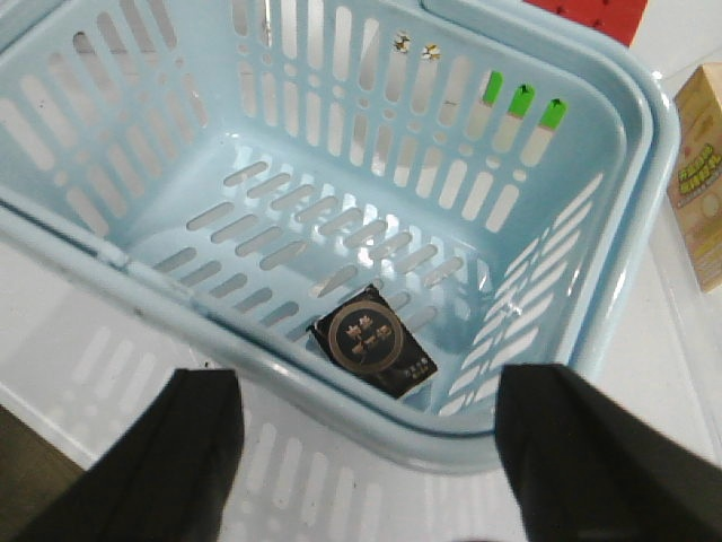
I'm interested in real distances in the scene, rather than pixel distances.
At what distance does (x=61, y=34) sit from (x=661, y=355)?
43.0cm

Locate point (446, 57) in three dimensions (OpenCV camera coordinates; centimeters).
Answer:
(5.0, -11.2, 31.2)

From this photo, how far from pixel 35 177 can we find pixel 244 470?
0.211 m

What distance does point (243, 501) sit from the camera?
13.51 inches

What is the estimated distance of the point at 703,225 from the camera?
1.373ft

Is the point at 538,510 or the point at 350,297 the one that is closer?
the point at 538,510

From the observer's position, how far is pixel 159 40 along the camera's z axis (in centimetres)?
35.5

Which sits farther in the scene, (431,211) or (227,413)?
(431,211)

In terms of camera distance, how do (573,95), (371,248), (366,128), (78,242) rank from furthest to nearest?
(371,248) > (366,128) > (573,95) > (78,242)

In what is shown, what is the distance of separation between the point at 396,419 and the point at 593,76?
202mm

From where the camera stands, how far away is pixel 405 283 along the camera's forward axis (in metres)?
0.407

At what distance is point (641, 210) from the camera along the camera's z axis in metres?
0.233

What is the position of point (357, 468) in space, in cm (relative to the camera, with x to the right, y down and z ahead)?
(0.0, 13.4, 35.6)

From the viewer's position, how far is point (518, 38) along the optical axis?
287mm

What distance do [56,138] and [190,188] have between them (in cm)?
12.6

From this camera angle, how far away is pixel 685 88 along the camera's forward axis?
1.430ft

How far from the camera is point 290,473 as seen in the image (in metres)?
0.352

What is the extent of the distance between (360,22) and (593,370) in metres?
0.231

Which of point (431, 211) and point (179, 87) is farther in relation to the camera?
point (431, 211)

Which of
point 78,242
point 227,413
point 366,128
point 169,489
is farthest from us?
point 366,128

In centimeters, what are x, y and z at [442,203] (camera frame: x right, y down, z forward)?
(6.3, -4.0, 41.1)

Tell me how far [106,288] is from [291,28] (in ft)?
0.732

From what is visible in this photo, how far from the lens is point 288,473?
35.2cm
